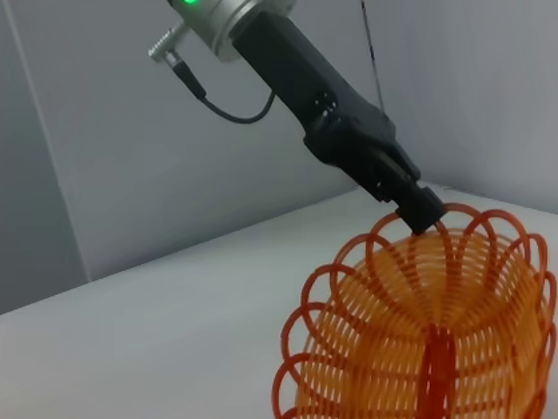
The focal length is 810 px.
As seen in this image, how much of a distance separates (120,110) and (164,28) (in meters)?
0.10

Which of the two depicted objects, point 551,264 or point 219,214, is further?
point 219,214

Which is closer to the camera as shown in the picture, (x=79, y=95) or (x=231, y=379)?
(x=231, y=379)

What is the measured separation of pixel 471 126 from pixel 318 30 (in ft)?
0.71

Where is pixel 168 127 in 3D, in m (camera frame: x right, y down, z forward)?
(-0.122, -0.091, 0.889)

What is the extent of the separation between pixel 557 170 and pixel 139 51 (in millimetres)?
437

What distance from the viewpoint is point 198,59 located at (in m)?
0.89

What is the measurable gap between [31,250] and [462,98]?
70.7 centimetres

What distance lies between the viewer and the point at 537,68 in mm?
724

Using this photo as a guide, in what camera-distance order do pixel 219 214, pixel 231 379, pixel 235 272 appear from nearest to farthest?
pixel 231 379
pixel 235 272
pixel 219 214

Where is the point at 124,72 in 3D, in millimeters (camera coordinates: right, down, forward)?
(-166, -148, 859)

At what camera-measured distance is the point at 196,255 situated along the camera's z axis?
87.4 cm

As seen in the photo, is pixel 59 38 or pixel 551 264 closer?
pixel 551 264

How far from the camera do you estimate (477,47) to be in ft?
2.58

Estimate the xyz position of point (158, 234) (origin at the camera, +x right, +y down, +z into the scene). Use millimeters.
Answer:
(-137, 28, 910)

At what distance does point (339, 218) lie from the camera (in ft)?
2.92

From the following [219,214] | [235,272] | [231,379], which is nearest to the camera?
[231,379]

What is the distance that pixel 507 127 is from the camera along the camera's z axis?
78.6 cm

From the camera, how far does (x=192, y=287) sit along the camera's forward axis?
77.8 cm

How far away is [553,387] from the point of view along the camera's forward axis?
0.48 metres

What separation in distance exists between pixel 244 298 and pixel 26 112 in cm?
61.5

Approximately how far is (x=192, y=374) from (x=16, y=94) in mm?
716

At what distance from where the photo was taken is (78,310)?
792 millimetres
